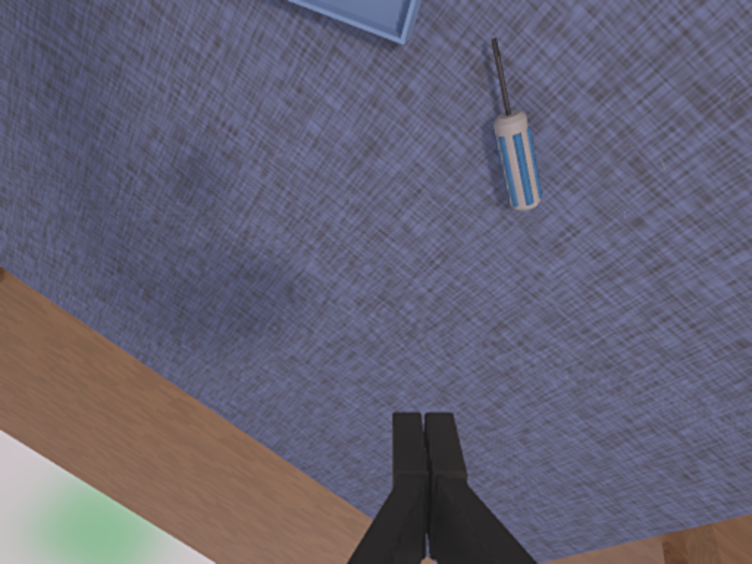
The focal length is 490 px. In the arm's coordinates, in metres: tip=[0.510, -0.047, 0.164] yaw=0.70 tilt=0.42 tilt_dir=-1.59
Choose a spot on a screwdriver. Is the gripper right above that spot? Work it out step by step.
Screwdriver: pixel (516, 150)
Spot straight below the gripper: (502, 142)
Error right in the picture ~ 0.008 m
Error up in the picture ~ -0.004 m
Picture right, in the arm's axes = (cos(yaw), sin(yaw)) = (cos(0.70), sin(0.70)) = (0.765, 0.644)
Picture up, in the arm's axes = (-sin(yaw), cos(yaw)) = (-0.644, 0.765)
Move = error right * picture right + error up * picture up = 0.008 * (0.765, 0.644) + (-0.004) * (-0.644, 0.765) = (0.009, 0.002) m
Goal = tip + move = (0.510, -0.047) + (0.009, 0.002) = (0.519, -0.045) m
Distance to move = sqrt(0.009**2 + 0.002**2) = 0.009 m
Lined up (within 0.02 m)? 0.009 < 0.02, so yes
